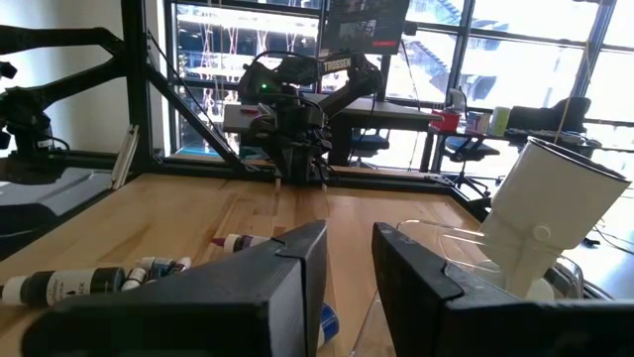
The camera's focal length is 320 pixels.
| the small dark bottle at (36, 291) offset left or right of the jaws | 293 millimetres to the left |
| remaining end effector advance to the small dark bottle at (36, 291) | 158 millimetres |
| vertical aim offset for the small dark bottle at (36, 291), gripper frame | 156 millimetres down |
